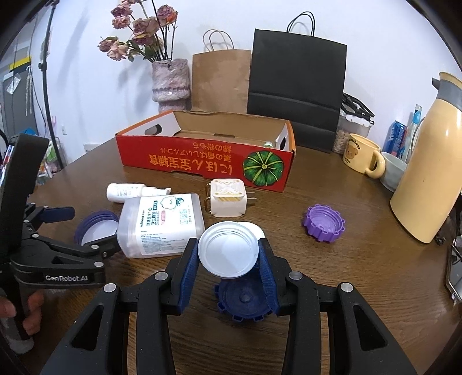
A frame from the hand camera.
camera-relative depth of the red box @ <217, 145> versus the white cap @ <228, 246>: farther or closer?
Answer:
Farther.
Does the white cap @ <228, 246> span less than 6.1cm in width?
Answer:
Yes.
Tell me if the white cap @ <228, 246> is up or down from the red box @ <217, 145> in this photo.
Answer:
Down.
